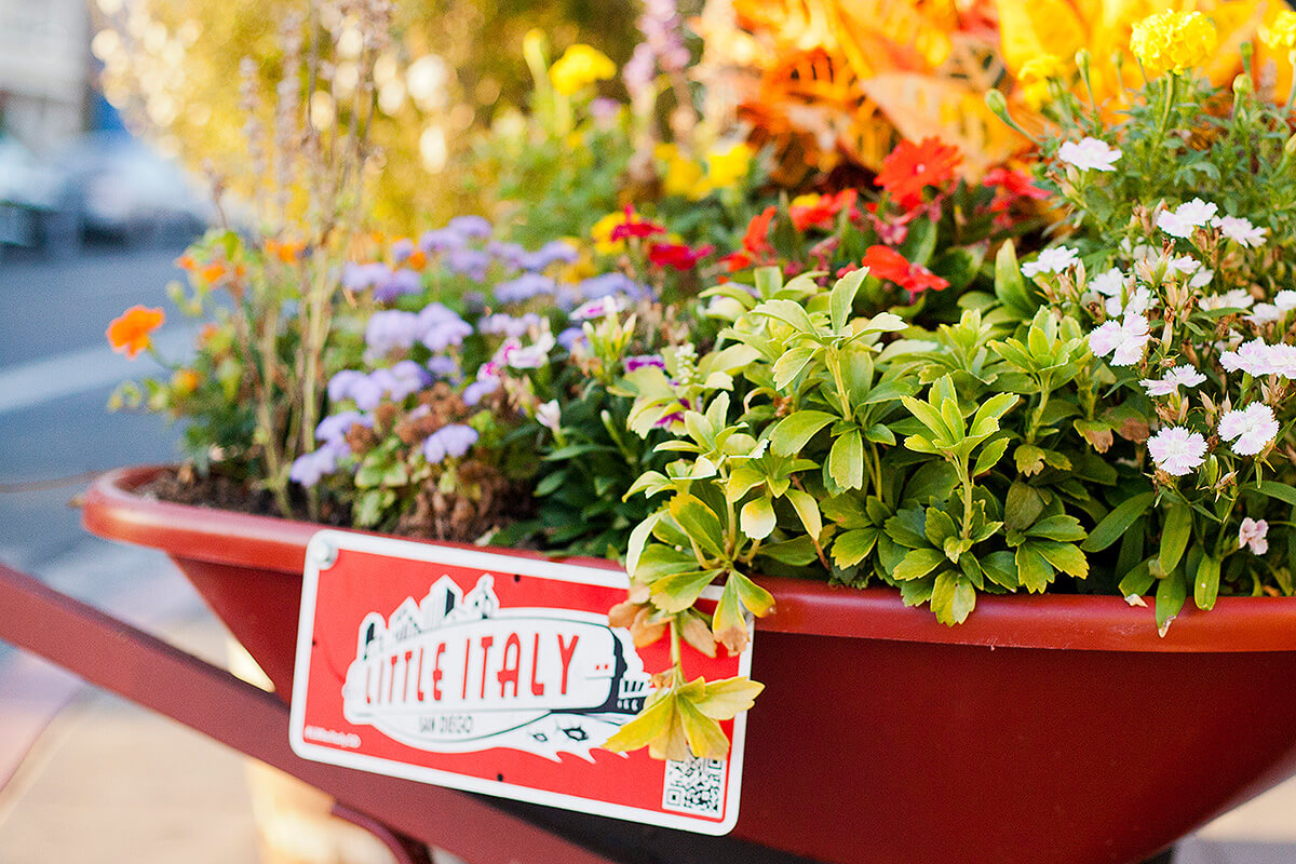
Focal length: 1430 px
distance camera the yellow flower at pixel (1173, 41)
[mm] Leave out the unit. 971
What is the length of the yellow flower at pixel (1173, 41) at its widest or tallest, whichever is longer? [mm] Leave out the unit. 60
